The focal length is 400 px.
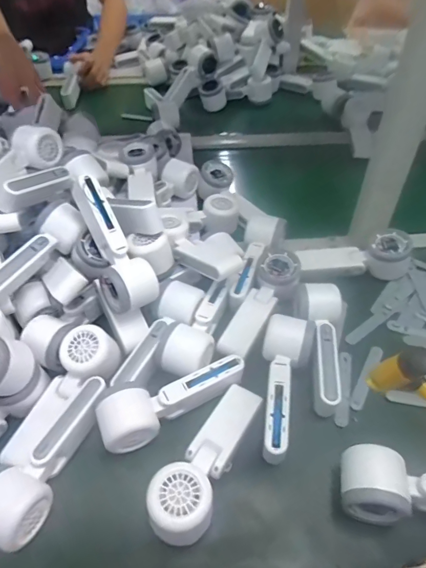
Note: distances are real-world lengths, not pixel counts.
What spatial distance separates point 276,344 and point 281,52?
873 mm

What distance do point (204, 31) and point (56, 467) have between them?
1020mm

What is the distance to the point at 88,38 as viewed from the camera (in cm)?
127.1

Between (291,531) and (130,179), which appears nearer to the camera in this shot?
(291,531)

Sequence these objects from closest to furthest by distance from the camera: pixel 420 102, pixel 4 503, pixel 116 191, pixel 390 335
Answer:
pixel 4 503
pixel 420 102
pixel 390 335
pixel 116 191

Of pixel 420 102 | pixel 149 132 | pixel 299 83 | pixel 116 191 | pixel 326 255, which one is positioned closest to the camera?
pixel 420 102

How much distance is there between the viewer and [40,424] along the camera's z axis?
427 mm

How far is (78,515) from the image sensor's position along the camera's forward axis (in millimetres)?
394

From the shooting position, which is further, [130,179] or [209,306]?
[130,179]

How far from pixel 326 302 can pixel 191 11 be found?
93.3 cm

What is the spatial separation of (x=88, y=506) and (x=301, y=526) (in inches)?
8.20

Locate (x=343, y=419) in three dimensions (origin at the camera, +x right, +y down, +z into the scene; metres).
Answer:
(0.145, 0.151, 0.447)

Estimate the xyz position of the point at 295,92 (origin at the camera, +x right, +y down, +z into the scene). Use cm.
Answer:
(21.2, -49.2, 103.2)

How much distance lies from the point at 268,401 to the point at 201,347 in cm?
9.9

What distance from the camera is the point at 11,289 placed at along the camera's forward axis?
469 mm

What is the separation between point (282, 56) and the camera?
1.04 metres

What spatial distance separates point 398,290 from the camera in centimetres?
56.4

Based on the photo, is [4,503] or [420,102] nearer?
[4,503]

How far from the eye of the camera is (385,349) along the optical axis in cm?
50.8

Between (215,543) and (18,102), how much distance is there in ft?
2.75

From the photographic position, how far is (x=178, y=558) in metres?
0.38

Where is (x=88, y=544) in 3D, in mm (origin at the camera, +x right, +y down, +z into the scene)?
(-118, 247, 381)

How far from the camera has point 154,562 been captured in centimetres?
37.4
